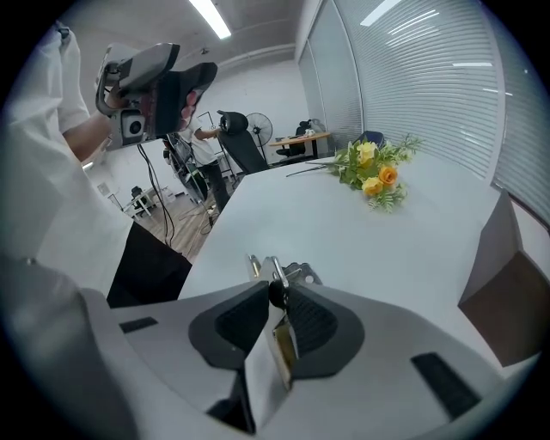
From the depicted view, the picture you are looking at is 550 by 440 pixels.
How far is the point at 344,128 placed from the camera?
135.4 cm

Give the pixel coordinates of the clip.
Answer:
[281, 350]

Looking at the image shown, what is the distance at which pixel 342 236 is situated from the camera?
19.2 centimetres

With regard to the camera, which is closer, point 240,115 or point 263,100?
point 240,115

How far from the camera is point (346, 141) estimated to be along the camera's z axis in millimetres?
1410

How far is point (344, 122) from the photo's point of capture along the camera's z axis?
129.5 cm

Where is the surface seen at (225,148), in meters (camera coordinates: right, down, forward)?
(-0.315, -0.422, 0.687)

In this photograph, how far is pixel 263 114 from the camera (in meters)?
2.753

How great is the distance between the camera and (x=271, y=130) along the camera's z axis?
2.916m

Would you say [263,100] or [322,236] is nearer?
[322,236]

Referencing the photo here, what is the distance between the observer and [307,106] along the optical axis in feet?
8.301

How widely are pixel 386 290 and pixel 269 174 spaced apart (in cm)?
52.4

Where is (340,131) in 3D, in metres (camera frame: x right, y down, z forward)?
(0.842, -1.186, 1.479)

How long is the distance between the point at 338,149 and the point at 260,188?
190.7cm

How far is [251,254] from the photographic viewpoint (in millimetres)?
205

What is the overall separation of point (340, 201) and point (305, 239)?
0.129 m

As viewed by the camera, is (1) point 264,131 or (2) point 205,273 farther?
(1) point 264,131

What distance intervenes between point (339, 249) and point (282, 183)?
0.303 m
